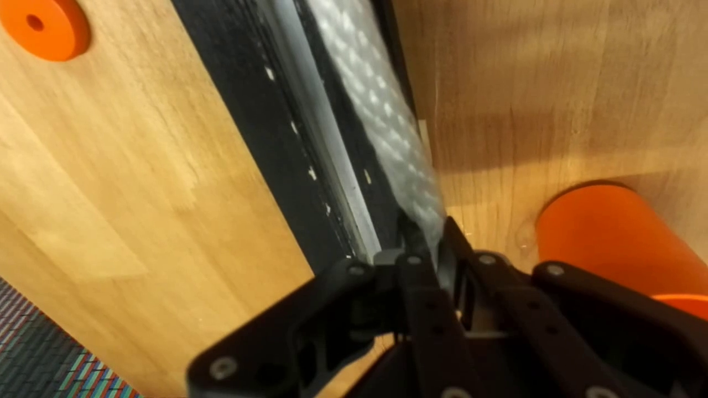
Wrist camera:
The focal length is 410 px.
Of the point at (478, 297) and the pale grey strip at (323, 121), the one farther from the camera is the pale grey strip at (323, 121).
The point at (334, 287) sits 11.2 cm from the camera.
The z-distance from the camera to the point at (116, 330) is 38.5 cm.
The estimated depth of the point at (70, 271) from the camera is 33.1 cm.
The z-distance from the camera to the point at (61, 192) is 27.1 cm.
The camera sees the point at (557, 354) at a depth of 7.9 cm.
From the look of it, the point at (670, 139) is 20.0 cm from the camera.
A straight line from the point at (478, 297) to the pale grey strip at (323, 121) would be 7.7 cm long.
